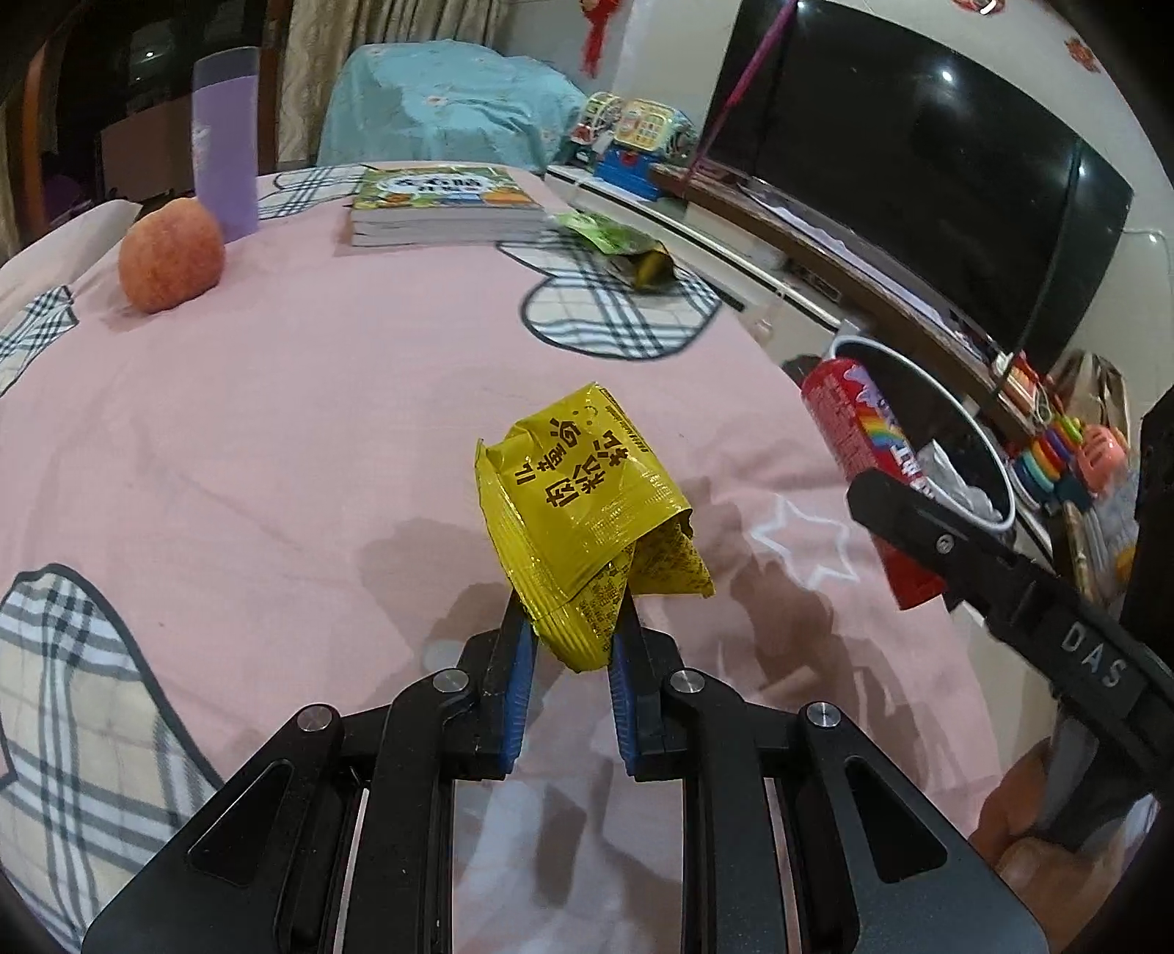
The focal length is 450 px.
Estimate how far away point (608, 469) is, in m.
0.111
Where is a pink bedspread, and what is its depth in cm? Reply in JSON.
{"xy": [294, 412], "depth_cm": 18.4}
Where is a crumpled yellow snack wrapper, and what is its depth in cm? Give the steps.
Position in the image: (580, 514)
Endpoints: (504, 573), (675, 485)
Span in the image = √((675 - 504)² + (573 - 485)²) = 192 px
Actual span ≈ 4.6 cm
Distance from the camera = focal length · actual span / span in the image = 450 · 4.6 / 192 = 10.8 cm
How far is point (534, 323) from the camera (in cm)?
26.6
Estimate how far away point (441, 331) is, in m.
0.243
